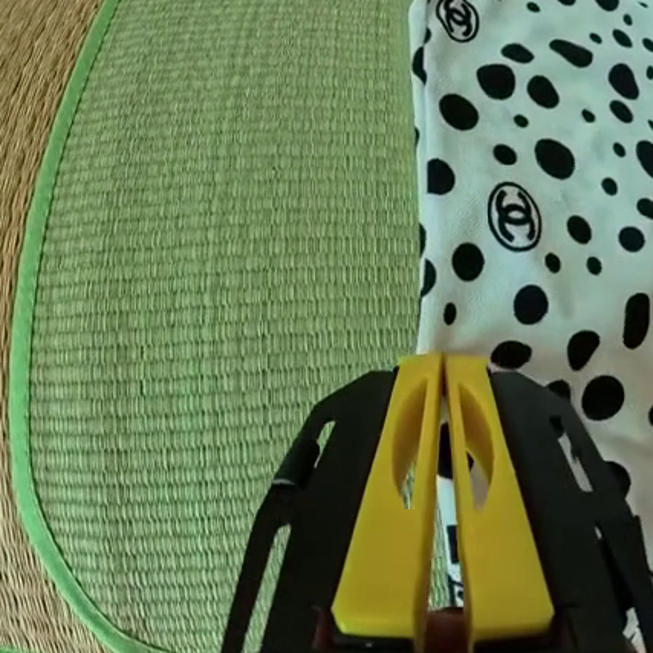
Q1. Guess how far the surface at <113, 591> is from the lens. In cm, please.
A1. roughly 15.2 centimeters

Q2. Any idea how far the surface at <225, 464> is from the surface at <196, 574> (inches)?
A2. roughly 1.9 inches

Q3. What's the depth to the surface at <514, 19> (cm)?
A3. roughly 21.6 centimeters

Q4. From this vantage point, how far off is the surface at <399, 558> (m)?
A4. roughly 0.066 meters

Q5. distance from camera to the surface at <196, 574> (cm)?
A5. roughly 15.5 centimeters

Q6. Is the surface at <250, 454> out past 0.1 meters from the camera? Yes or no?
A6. yes

